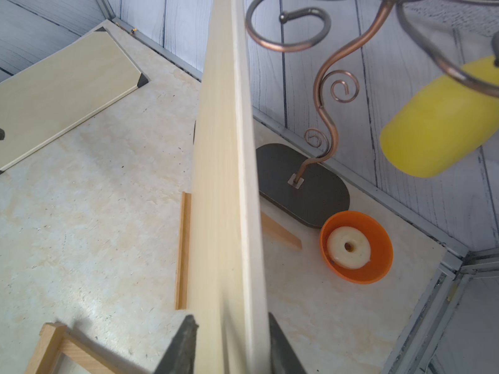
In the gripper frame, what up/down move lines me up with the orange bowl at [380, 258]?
down by 146 mm
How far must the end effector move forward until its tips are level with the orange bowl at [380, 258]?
204 mm
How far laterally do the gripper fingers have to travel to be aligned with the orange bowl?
right by 244 mm
